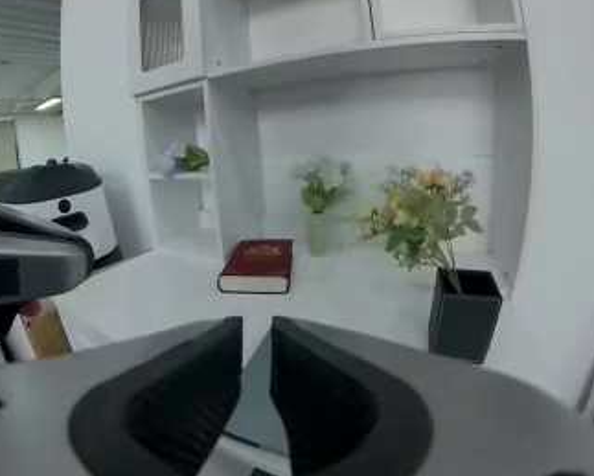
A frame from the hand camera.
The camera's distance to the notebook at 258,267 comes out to 0.651 m.
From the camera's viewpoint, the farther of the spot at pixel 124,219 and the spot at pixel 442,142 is the spot at pixel 124,219.
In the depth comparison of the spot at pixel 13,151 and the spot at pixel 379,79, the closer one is the spot at pixel 379,79.
